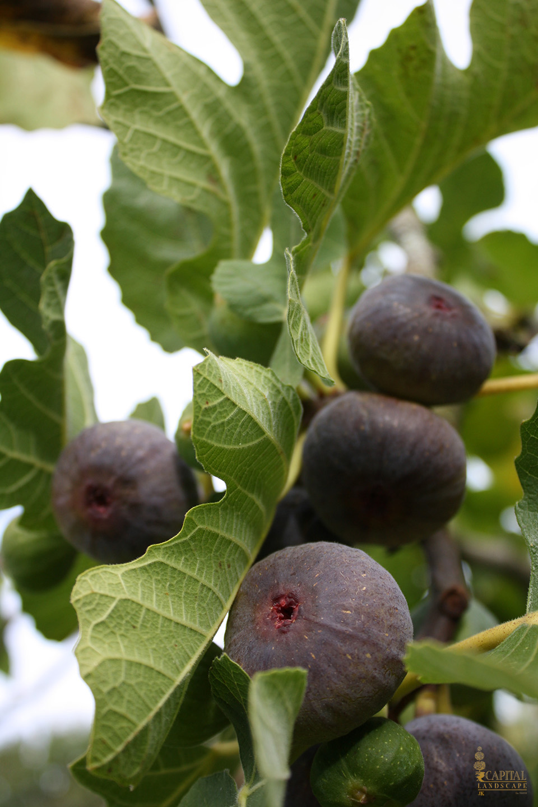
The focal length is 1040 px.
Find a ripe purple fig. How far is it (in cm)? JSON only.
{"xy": [323, 632], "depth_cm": 24.4}
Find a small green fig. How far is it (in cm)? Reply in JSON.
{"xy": [241, 335], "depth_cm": 34.6}
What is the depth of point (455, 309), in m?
0.32
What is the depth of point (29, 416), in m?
0.35
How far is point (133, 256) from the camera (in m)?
0.41
